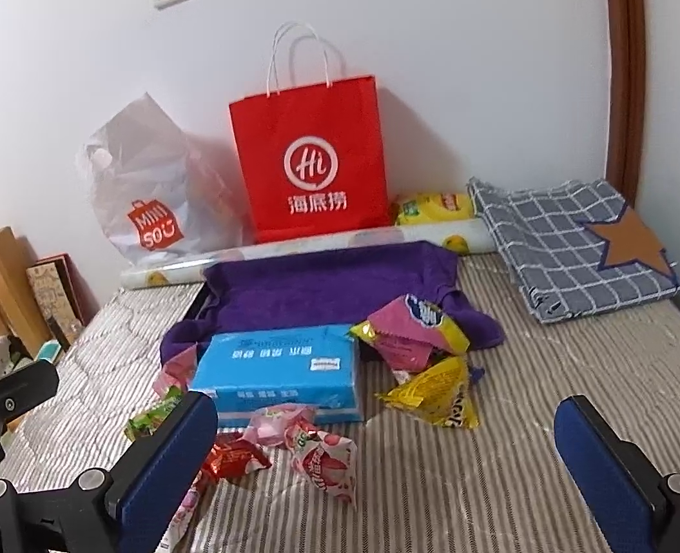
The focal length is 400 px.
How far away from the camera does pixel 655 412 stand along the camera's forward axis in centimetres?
27.4

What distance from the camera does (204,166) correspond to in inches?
24.90

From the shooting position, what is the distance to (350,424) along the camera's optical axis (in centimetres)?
35.0

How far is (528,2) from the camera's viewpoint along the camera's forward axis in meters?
0.510

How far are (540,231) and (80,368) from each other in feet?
2.350

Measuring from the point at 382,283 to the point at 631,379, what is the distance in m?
0.345

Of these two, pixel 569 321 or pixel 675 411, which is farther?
pixel 569 321

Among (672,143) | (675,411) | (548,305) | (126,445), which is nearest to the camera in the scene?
(675,411)

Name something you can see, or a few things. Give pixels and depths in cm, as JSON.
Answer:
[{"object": "bench", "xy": [508, 541], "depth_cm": 22.2}, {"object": "pink-white packet", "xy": [324, 460], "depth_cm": 27.1}, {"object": "yellow packet", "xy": [437, 392], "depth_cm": 29.4}, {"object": "pink-yellow bag", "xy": [411, 334], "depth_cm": 30.8}]

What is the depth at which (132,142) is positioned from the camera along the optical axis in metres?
0.526

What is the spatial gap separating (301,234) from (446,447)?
0.439m

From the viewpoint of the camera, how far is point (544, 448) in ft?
0.923

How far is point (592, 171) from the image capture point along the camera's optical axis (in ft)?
2.157

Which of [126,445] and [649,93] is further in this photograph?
[649,93]

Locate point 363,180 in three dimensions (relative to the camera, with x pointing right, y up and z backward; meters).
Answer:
(0.035, 0.147, -0.601)

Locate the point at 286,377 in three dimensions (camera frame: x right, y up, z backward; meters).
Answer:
(-0.047, -0.087, -0.336)

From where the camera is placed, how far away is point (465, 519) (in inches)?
9.70

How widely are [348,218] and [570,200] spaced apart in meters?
0.378
